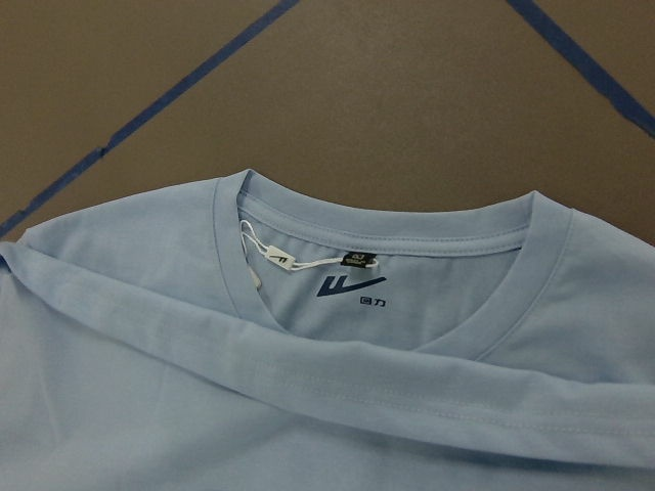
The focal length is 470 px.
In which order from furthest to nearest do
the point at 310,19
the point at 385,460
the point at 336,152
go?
1. the point at 310,19
2. the point at 336,152
3. the point at 385,460

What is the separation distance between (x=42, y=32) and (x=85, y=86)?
0.082m

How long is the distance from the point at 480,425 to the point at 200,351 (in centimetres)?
15.4

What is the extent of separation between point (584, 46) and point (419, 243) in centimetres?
13.4

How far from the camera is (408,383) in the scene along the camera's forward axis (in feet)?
0.764

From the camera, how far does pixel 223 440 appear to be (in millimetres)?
254

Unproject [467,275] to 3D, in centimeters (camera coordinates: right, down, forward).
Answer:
(6.9, 1.6, 23.8)

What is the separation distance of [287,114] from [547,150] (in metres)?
0.150

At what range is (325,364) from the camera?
0.248 meters

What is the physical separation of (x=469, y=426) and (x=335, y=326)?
0.264 feet

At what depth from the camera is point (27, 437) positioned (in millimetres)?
295

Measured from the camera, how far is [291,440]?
24.4 cm

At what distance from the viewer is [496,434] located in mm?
215

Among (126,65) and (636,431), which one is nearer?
(636,431)

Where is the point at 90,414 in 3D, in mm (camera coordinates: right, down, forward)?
(-143, 103, 284)

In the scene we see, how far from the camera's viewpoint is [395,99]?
0.272m

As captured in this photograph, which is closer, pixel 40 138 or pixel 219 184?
pixel 219 184

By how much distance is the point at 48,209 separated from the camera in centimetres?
33.7

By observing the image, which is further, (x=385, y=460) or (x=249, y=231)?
(x=249, y=231)

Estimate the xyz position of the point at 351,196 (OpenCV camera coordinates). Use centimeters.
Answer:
(1.3, -2.7, 26.7)

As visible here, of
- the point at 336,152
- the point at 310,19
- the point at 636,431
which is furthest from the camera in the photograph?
the point at 310,19

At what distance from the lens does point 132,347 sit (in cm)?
28.5

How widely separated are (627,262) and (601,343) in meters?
0.039
